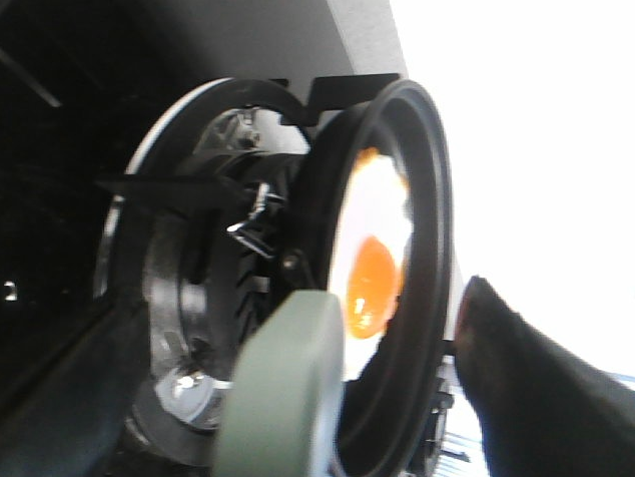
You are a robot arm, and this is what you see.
The point at 3,323 lies at a distance from the fried egg at 376,263 of about 140 millimeters.
With the fried egg at 376,263 set to zero depth, the pan at 426,269 sits at 60 millimeters.
From where the picture was taken, the point at 3,323 is about 153 millimeters away.
Of the point at 547,75 and the point at 158,102, the more remote from the camera is the point at 547,75.
